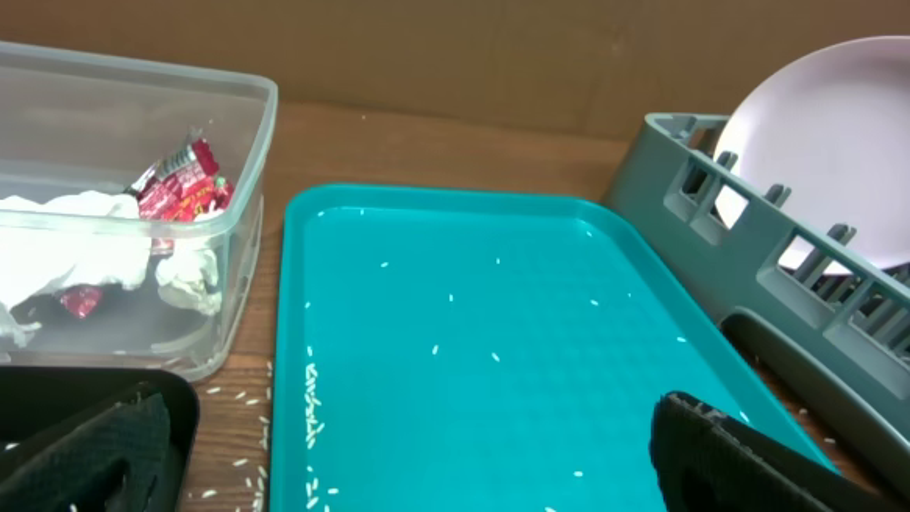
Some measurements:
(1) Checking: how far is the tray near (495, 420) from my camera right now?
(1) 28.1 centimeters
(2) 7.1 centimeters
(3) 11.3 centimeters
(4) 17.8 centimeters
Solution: (1)
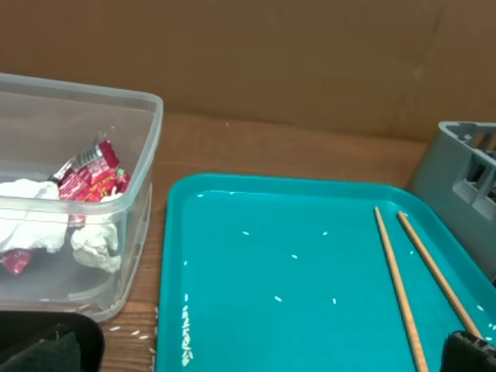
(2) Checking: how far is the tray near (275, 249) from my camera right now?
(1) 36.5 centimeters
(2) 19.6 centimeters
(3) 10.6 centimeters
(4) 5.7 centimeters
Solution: (1)
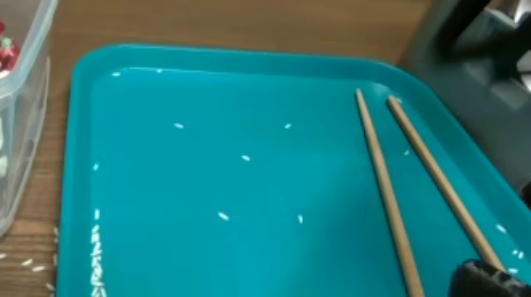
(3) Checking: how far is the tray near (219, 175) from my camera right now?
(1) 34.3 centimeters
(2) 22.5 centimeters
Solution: (1)
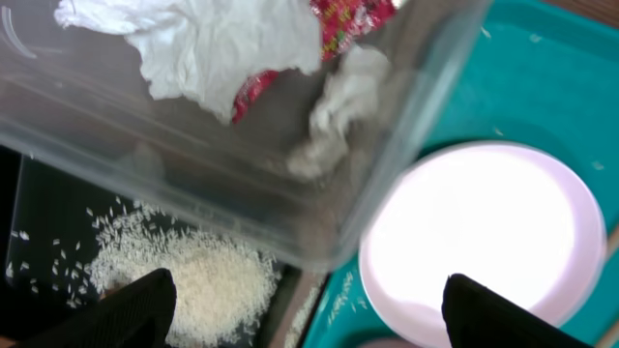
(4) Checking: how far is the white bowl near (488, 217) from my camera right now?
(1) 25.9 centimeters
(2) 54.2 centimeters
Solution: (1)
